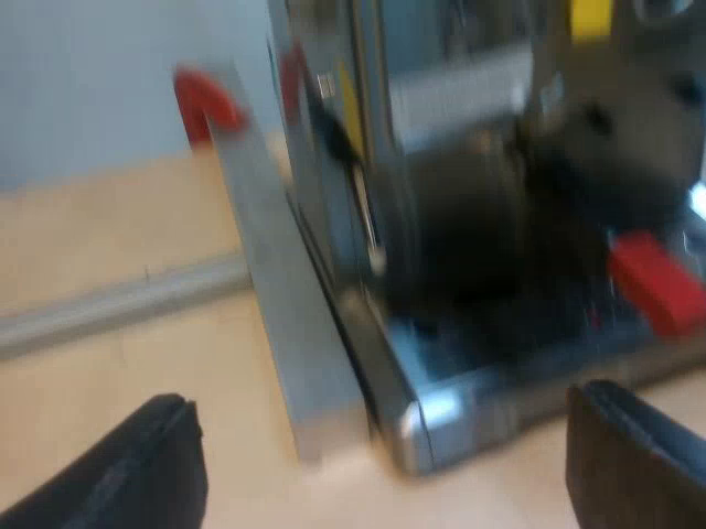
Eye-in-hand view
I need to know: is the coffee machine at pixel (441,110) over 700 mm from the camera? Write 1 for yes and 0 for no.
0
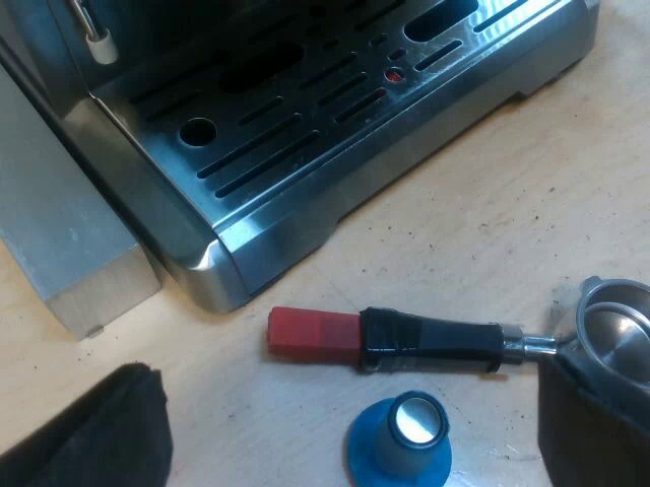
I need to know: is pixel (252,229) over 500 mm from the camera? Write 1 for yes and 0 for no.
0
